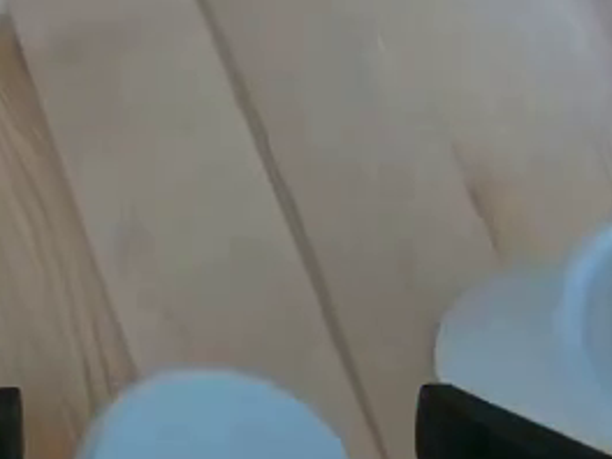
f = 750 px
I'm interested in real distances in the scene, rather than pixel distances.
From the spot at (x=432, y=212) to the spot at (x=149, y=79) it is 2.9 inches.
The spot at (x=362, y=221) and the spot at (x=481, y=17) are 2.4 inches apart.
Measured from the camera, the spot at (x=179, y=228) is 6.6 inches away.
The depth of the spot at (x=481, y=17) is 7.9 inches.
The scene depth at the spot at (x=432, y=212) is 7.2 inches.
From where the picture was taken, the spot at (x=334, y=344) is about 6.7 inches away.
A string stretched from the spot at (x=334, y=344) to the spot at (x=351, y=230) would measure 1.0 inches.
